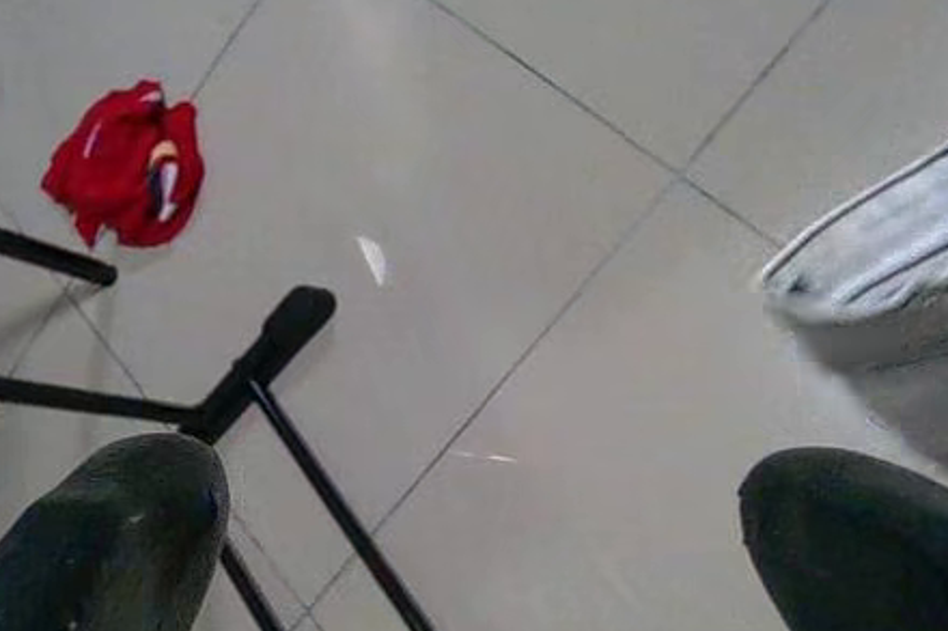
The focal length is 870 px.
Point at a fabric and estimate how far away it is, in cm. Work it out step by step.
Position in the image: (128, 169)
Endpoints: (80, 236), (188, 104)
Size in pixels = sqrt((188 - 80)**2 + (236 - 104)**2) = 171 px
Real size ~ 21.9 cm
Depth = focal length * real size / size in pixels = 870 * 21.9 / 171 = 111.4 cm
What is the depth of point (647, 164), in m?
0.795
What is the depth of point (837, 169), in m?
0.722
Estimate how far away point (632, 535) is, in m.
0.773
